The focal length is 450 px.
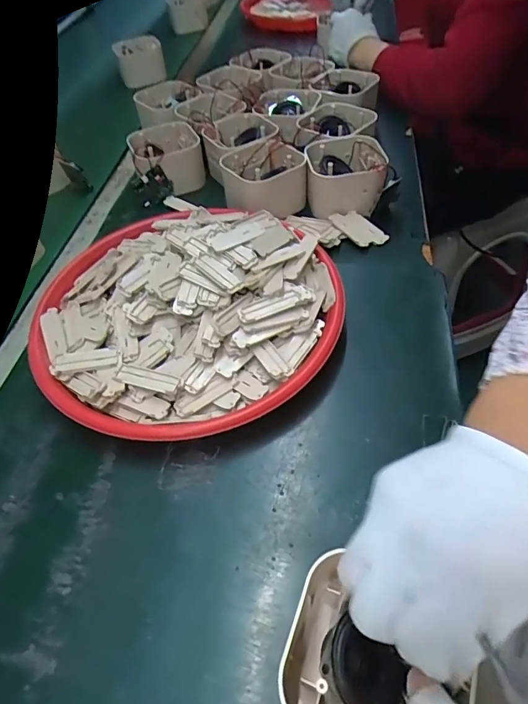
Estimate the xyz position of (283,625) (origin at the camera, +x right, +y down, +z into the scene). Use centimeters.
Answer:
(1.2, 17.3, 28.4)

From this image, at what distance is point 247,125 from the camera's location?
62.6 cm

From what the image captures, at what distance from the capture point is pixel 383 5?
1070mm

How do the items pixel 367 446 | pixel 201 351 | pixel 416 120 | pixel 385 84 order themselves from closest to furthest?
pixel 367 446 < pixel 201 351 < pixel 385 84 < pixel 416 120

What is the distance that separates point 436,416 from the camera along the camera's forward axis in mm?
368

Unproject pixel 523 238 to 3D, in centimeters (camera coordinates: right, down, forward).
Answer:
(56.8, -24.9, 100.1)

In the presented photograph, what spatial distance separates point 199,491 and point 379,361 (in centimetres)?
19.4

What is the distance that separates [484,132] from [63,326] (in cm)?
82.5

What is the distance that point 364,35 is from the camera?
0.79m

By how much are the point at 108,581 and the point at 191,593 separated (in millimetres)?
59

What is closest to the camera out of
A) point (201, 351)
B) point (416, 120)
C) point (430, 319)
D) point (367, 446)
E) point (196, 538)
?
point (196, 538)

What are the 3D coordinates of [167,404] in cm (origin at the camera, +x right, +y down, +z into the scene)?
(-8.1, 4.4, 37.9)

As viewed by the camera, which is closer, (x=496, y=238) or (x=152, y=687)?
(x=152, y=687)

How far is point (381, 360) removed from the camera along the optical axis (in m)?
0.41

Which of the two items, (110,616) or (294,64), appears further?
(294,64)

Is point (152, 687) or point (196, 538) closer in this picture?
point (152, 687)

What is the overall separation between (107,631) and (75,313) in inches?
10.69

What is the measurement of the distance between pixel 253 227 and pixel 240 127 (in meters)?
0.25

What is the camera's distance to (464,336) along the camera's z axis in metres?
1.13

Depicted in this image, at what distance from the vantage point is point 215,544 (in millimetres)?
320

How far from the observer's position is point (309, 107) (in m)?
0.66

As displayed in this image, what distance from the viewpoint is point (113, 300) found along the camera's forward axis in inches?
17.06

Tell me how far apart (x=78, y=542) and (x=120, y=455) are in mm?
71
